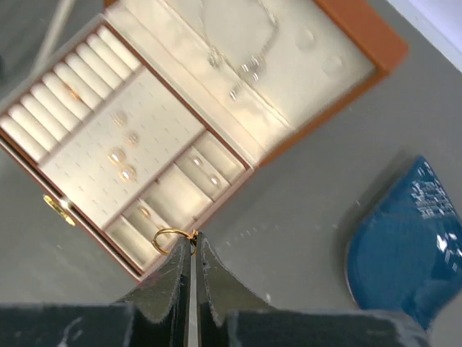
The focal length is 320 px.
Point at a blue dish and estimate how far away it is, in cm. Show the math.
Location: (408, 245)
Endpoints: (368, 213), (460, 291)
Size in the image = √((460 − 368)² + (291 − 213)²) = 121 px
Physical size ≈ 14.4 cm
Distance = focal length × physical size ÷ size in the image = 320 × 14.4 ÷ 121 = 38.1 cm
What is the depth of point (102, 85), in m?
0.33
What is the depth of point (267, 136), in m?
0.32
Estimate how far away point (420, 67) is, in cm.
41.8
